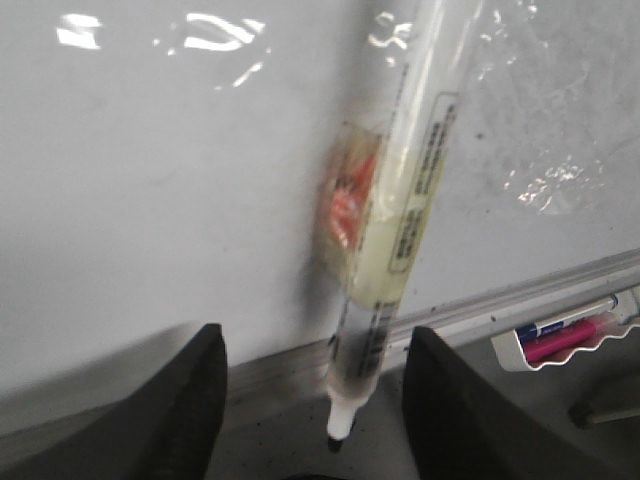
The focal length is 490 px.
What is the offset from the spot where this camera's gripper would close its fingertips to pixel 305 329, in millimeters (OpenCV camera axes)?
(-5, 2, 43)

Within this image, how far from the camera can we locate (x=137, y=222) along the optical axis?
0.118m

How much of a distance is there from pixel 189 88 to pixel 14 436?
0.315ft

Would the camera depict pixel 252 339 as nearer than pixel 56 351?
No

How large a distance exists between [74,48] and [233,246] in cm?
6.0

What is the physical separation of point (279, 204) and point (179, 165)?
0.098 feet

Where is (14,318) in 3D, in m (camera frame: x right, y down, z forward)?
(-0.070, 0.022, 0.113)

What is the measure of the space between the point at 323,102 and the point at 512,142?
78 mm

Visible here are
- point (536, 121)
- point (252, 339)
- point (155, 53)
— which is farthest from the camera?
point (536, 121)

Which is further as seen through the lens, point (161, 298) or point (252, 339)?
point (252, 339)

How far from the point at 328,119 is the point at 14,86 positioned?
0.071 meters

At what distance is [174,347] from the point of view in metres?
0.138

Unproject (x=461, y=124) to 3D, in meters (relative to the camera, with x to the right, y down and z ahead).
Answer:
(0.044, -0.030, 0.156)

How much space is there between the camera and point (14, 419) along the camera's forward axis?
12.3 cm

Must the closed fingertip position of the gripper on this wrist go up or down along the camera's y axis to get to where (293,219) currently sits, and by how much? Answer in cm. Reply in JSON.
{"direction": "up", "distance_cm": 3.3}

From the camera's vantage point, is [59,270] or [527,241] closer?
[59,270]

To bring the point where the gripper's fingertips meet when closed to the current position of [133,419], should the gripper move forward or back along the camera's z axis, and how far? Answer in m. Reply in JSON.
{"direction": "back", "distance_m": 0.042}

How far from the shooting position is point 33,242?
0.108 meters

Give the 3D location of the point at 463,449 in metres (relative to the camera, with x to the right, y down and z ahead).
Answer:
(0.023, 0.037, 0.080)

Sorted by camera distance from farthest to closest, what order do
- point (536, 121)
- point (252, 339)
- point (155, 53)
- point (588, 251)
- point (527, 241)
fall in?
1. point (588, 251)
2. point (527, 241)
3. point (536, 121)
4. point (252, 339)
5. point (155, 53)

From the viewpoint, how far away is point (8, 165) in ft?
0.328

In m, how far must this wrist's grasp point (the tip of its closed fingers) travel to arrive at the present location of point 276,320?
0.038

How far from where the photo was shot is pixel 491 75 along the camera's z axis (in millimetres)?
153

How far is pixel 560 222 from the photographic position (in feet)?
0.673

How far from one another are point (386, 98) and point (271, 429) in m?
0.108

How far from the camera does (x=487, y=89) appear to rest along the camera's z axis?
0.508 ft

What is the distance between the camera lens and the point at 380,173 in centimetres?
11.0
